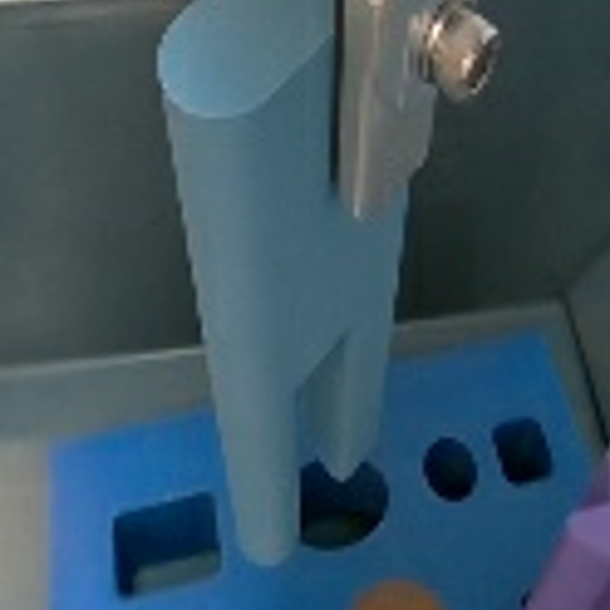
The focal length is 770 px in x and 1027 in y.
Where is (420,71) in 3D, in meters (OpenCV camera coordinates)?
(0.019, -0.029, 0.127)

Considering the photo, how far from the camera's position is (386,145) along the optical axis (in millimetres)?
140

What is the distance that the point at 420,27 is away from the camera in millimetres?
122

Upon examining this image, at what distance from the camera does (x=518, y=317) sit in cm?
43.0

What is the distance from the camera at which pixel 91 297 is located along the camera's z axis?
395 millimetres

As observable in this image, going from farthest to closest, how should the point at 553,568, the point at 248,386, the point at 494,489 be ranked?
the point at 494,489
the point at 553,568
the point at 248,386

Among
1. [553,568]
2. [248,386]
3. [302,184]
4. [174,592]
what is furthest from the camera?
[174,592]

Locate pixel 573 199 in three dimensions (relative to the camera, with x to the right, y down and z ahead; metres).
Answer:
(0.139, -0.041, 0.398)

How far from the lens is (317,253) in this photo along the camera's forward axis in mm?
162

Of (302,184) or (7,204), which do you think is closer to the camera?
(302,184)

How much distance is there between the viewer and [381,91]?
0.426 feet

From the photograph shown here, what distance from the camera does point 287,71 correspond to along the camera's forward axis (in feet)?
0.402

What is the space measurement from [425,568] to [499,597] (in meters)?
0.030

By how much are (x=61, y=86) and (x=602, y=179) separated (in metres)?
0.268

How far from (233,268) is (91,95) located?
0.222 metres

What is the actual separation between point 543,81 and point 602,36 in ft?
0.097

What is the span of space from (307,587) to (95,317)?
16.3 centimetres

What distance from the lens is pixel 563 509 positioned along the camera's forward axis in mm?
327

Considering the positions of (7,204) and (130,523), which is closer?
(130,523)

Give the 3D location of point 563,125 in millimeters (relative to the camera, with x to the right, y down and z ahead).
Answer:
(126, -66, 375)

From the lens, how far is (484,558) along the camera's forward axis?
1.039 ft

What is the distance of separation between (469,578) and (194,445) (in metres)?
0.123

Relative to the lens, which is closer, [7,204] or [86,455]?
[86,455]
